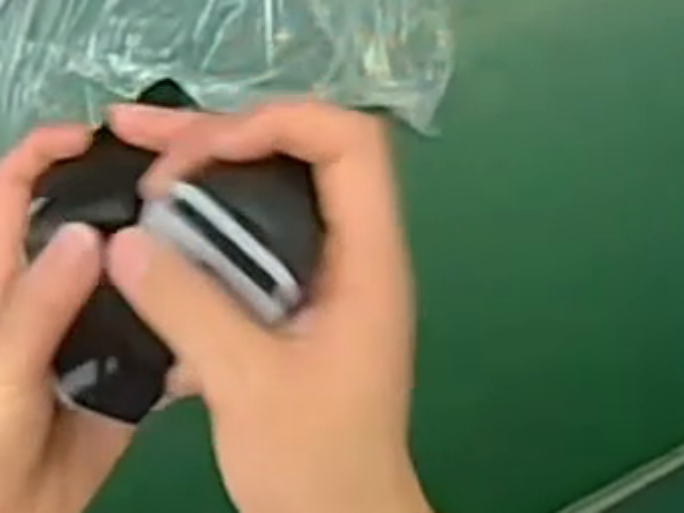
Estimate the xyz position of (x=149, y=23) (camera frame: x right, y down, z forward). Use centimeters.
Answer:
(-8.5, -10.3, 57.6)

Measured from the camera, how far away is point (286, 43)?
0.582 meters

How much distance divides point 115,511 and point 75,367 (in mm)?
240

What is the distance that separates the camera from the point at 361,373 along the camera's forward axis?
35.6cm

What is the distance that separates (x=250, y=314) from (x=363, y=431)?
43 millimetres

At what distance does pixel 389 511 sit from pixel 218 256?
8.4 cm

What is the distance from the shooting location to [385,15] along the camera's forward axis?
59.7 centimetres

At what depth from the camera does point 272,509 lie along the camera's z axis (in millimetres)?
365

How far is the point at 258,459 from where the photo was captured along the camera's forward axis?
1.179 feet

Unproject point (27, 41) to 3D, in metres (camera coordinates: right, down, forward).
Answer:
(-0.137, -0.093, 0.562)

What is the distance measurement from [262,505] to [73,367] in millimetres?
88

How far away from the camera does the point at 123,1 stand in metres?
0.574

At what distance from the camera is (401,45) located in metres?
0.598

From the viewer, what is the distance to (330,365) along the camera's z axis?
0.354m

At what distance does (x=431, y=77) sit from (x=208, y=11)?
10.5cm

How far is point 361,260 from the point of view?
35.8 centimetres

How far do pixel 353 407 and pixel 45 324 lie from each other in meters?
0.106

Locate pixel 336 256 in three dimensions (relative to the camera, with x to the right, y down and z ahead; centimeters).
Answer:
(-0.2, 0.0, 35.8)
